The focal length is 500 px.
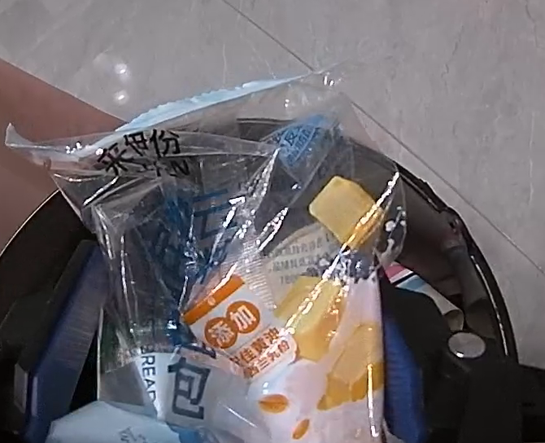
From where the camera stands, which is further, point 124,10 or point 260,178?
point 124,10

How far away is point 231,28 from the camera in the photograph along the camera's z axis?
2.842 ft

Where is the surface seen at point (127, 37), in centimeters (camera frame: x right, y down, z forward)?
(-30.6, -38.2, 97.0)

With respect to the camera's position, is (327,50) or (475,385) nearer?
(475,385)

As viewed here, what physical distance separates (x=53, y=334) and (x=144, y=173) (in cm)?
4.6

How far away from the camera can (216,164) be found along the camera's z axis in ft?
0.39

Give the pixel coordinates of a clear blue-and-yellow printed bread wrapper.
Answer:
(236, 311)

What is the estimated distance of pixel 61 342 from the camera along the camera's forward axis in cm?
8.6

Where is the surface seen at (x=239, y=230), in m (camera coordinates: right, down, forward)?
(-0.007, 0.002, 0.115)

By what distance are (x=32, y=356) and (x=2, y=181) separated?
34.2 centimetres

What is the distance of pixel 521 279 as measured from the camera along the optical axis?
51.9cm

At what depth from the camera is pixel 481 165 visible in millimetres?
592

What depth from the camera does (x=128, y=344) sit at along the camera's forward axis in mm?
103

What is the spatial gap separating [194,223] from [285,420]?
0.163ft

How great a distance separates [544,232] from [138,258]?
54.4cm

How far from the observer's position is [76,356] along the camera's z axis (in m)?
0.09

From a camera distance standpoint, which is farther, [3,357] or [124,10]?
[124,10]

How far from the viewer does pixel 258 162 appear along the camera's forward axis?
11.8cm
